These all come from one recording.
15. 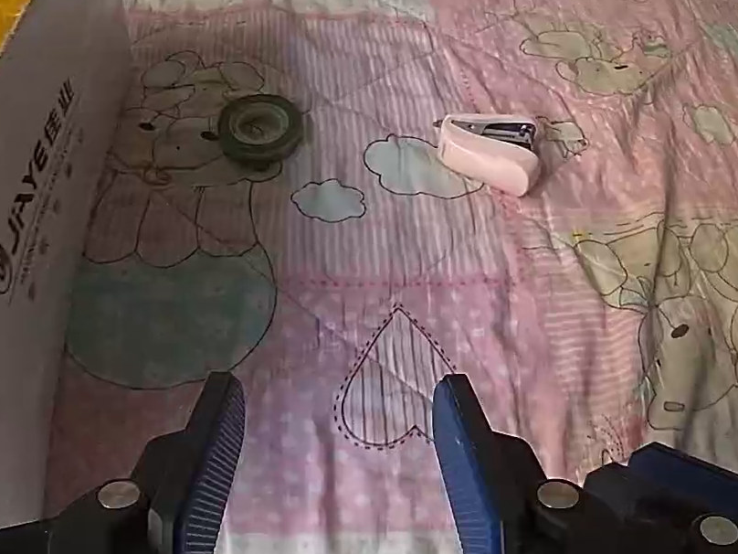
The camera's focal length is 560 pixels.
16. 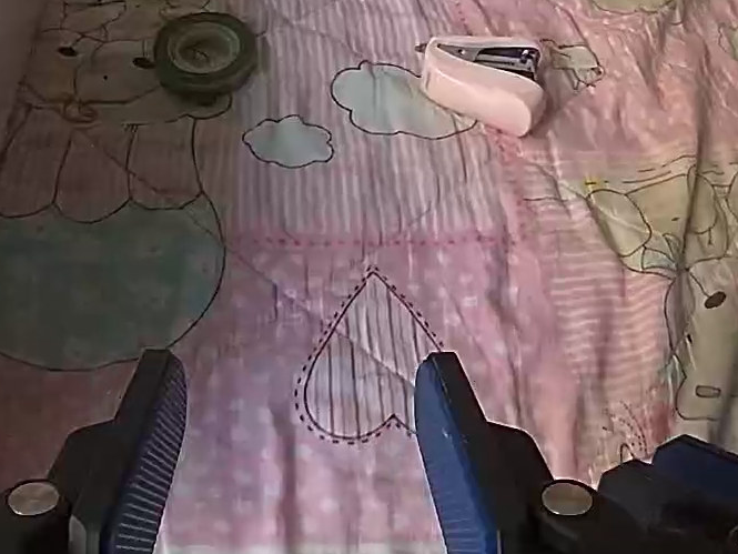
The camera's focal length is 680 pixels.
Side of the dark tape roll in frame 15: left.
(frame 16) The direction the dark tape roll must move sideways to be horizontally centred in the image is right.
